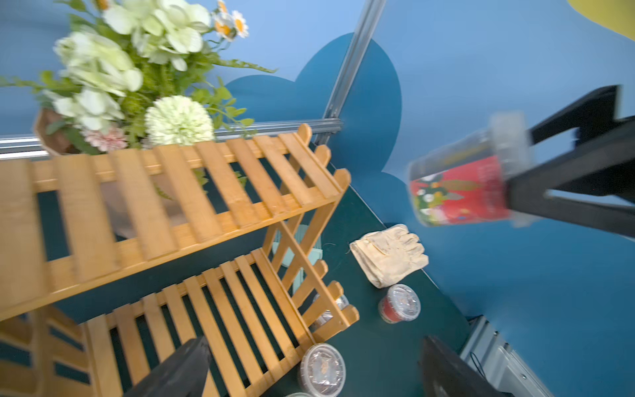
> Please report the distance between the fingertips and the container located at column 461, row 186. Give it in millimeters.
123
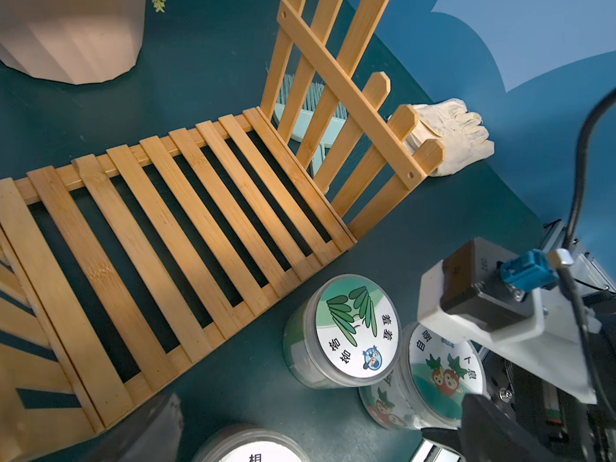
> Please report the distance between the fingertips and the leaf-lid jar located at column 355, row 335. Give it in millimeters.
140
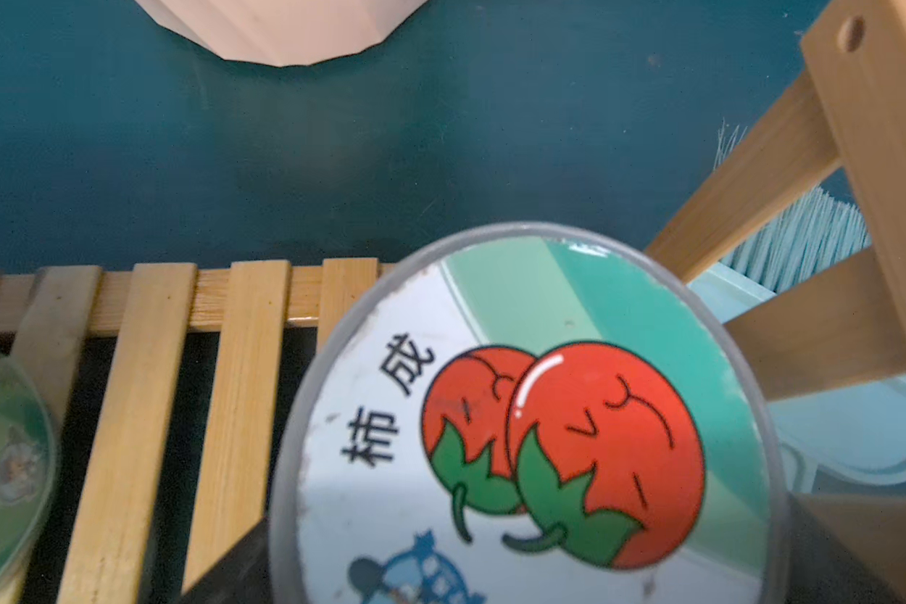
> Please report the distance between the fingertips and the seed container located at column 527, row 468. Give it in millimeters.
28
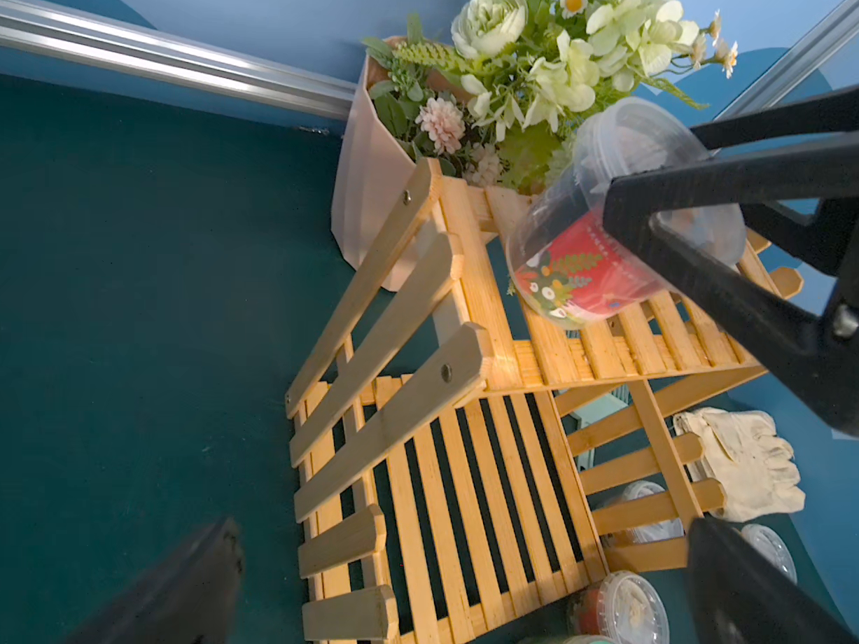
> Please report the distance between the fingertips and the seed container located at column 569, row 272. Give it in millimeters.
93
